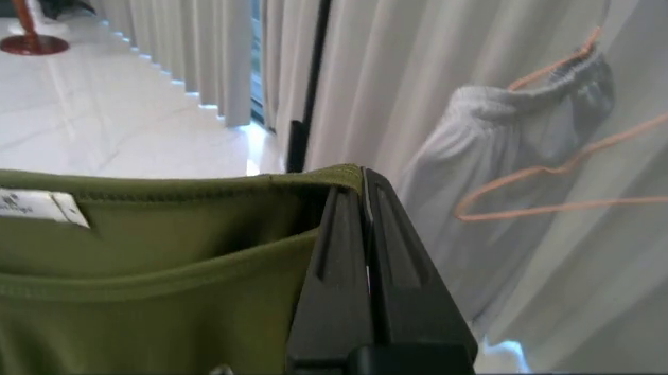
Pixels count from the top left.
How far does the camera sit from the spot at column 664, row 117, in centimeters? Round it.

76 centimeters

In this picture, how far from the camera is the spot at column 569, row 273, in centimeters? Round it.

100 centimeters

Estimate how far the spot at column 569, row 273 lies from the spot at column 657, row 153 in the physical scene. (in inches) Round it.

16 inches

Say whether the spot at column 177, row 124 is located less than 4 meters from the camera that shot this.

Yes

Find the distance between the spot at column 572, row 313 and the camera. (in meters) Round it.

1.02 meters

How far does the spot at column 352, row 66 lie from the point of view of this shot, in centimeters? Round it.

135 centimeters

